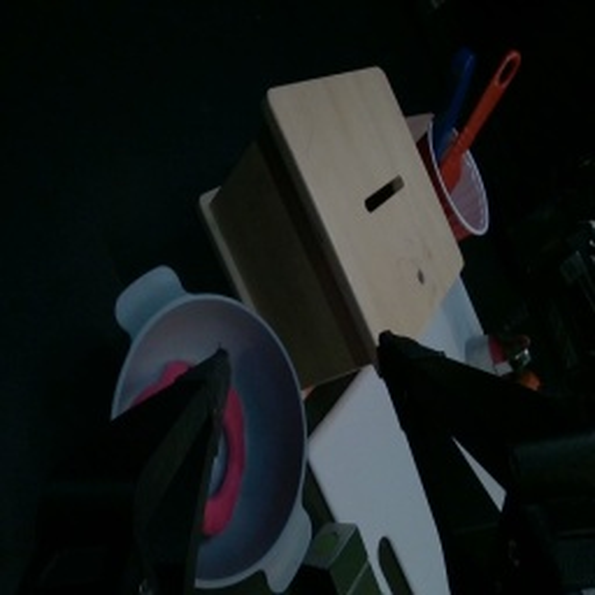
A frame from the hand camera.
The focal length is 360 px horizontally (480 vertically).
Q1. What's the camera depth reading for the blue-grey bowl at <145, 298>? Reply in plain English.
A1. By my estimate, the blue-grey bowl at <145, 298> is 22.5 centimeters from the camera.

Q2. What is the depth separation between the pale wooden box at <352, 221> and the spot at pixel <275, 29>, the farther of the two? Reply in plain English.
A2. The additional distance from the camera to the spot at pixel <275, 29>, beyond the pale wooden box at <352, 221>, is 20.7 centimeters.

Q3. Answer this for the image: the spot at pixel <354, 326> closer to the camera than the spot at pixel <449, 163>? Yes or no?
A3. yes

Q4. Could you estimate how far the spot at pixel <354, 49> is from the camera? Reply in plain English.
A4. The distance from the camera to the spot at pixel <354, 49> is 57.7 centimeters.

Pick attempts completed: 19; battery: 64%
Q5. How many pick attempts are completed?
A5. 19 pick attempts

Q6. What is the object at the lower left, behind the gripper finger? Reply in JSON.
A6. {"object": "blue-grey bowl"}

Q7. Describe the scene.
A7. A dim view past two dark gripper fingers shows a pale wooden box or stool in the middle and a blue-grey bowl holding something pinkish-red at the lower left. A white board lies below the wooden piece, and a container with blue and orange handles stands at the upper right. The surroundings are very dark.

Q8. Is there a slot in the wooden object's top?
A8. Yes, a dark slot.

